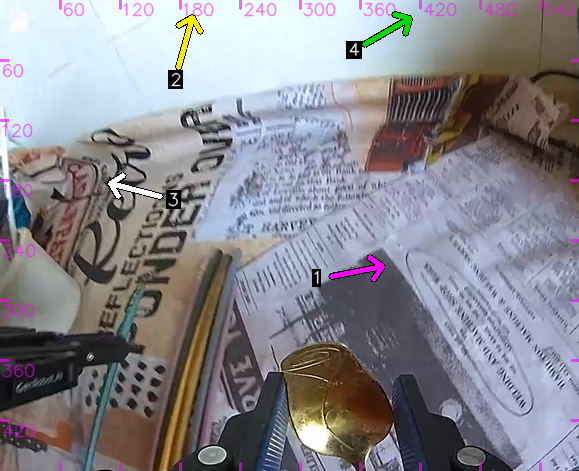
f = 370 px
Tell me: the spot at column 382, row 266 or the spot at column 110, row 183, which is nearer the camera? the spot at column 382, row 266
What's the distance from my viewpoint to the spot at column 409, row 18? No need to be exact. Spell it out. twenty-nine centimetres
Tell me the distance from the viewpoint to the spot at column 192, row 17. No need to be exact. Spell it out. thirty-two centimetres
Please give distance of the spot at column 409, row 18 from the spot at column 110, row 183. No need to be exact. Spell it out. forty centimetres
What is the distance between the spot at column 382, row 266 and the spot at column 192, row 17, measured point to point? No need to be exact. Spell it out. thirty centimetres
